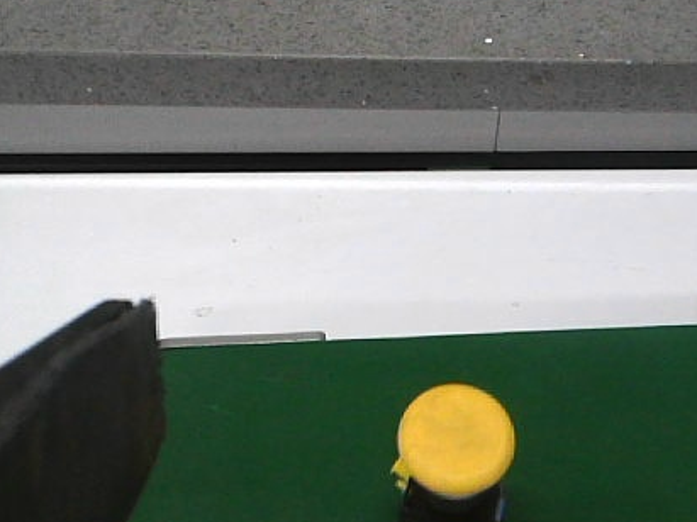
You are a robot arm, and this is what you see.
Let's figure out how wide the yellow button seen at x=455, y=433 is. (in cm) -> 3.6
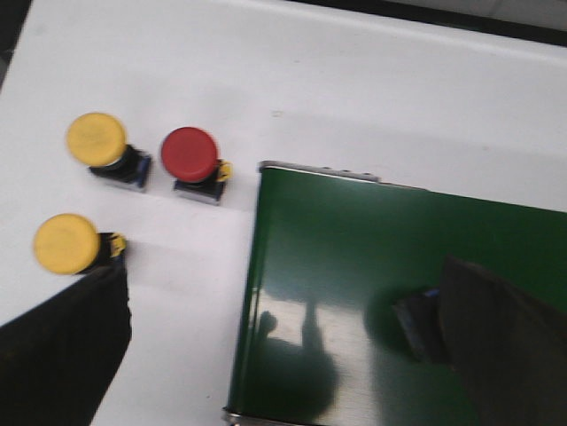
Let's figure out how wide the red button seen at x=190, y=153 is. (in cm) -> 3.6
